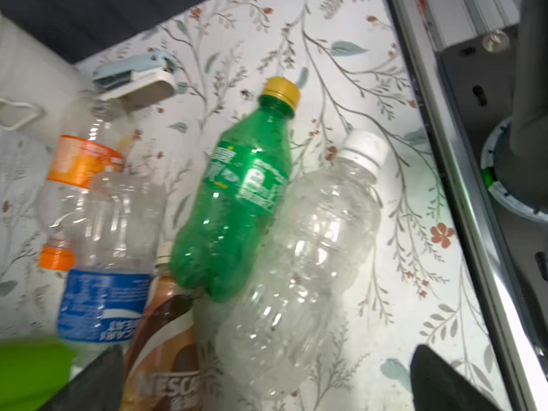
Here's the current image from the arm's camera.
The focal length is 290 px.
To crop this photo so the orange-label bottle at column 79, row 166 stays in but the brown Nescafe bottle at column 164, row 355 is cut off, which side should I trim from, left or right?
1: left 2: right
2
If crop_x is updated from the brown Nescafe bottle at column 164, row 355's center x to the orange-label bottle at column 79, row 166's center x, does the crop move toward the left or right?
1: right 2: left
2
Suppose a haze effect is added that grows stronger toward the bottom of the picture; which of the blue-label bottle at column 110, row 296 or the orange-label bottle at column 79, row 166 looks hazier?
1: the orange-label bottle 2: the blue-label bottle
2
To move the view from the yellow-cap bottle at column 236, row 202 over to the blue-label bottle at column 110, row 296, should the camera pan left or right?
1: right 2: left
2
